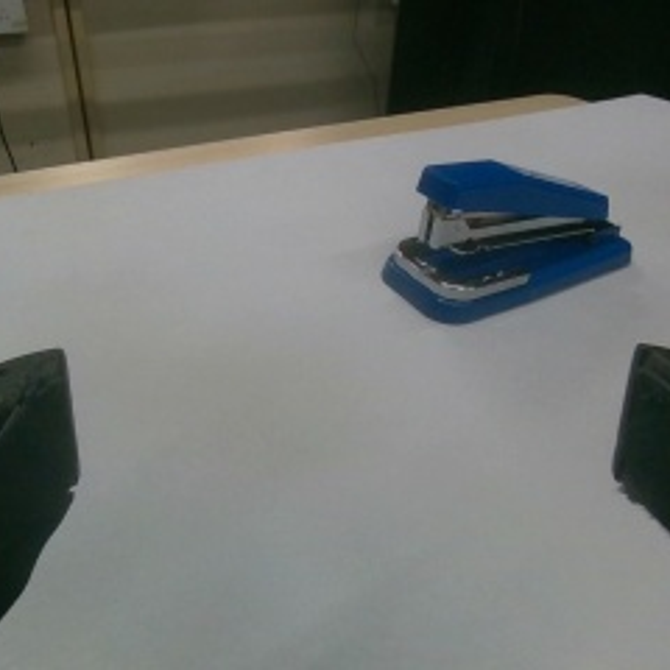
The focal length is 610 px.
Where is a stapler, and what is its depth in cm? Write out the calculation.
Position in the image: (517, 238)
Edges: (385, 265), (602, 192)
Size in pixels = √((602 - 385)² + (265 - 192)²) = 229 px
Physical size ≈ 11.6 cm
Depth = focal length × physical size / size in pixels = 610 × 11.6 / 229 = 30.9 cm
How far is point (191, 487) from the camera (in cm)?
19.6
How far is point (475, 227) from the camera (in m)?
0.279
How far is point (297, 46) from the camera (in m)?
1.598
